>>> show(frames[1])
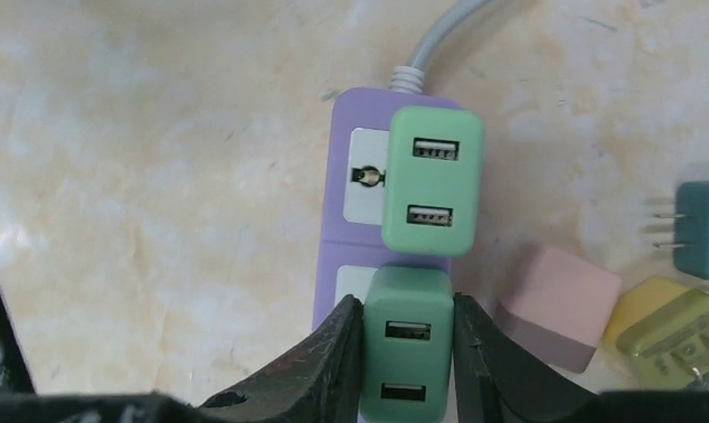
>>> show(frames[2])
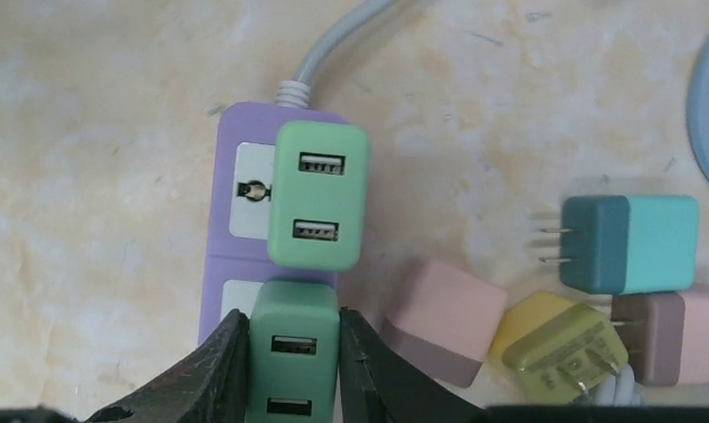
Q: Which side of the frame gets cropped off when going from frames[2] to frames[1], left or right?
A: right
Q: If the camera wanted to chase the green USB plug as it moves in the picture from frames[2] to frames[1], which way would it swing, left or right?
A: right
